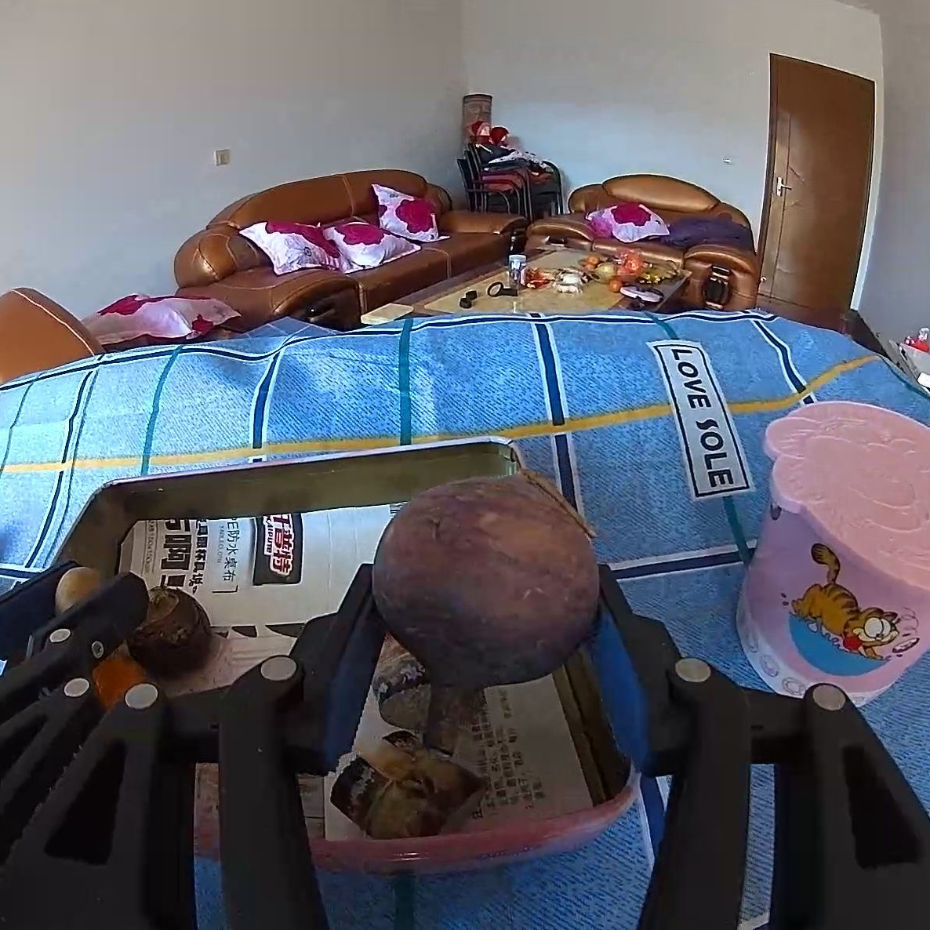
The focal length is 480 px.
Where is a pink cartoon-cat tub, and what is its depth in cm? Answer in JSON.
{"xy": [887, 532], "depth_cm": 9.8}
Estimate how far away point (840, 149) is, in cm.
239.0
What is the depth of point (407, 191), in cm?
285.9
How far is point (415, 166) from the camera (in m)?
3.25
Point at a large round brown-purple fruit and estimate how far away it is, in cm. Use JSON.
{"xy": [485, 570], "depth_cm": 8.6}
